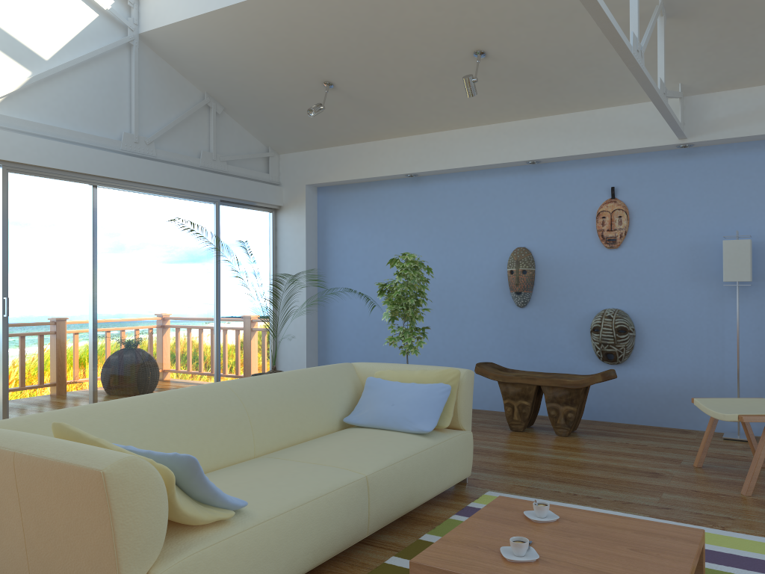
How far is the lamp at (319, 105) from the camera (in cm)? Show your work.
Opposite edges: (331, 83), (311, 117)
Actual size ≈ 34.1 cm
Size in the image = √((331 − 311)² + (117 − 83)²) = 39 px
Focal length ≈ 660 px
Distance = focal length × actual size ÷ size in the image = 660 × 34.1 ÷ 39 = 577.1 cm
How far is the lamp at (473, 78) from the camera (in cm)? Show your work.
Opposite edges: (478, 50), (467, 97)
Actual size ≈ 36.5 cm
Size in the image = √((478 − 467)² + (97 − 50)²) = 48 px
Distance = focal length × actual size ÷ size in the image = 660 × 36.5 ÷ 48 = 501.9 cm
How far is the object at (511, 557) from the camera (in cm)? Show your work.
Opposite edges: (501, 554), (538, 554)
Actual size ≈ 12.4 cm
Size in the image = 538 − 501 = 37 px
Distance = focal length × actual size ÷ size in the image = 660 × 12.4 ÷ 37 = 221.2 cm
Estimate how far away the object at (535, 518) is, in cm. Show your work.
Opposite edges: (525, 515), (559, 516)
Actual size ≈ 13.4 cm
Size in the image = √((559 − 525)² + (516 − 515)²) = 34 px
Distance = focal length × actual size ÷ size in the image = 660 × 13.4 ÷ 34 = 260.1 cm
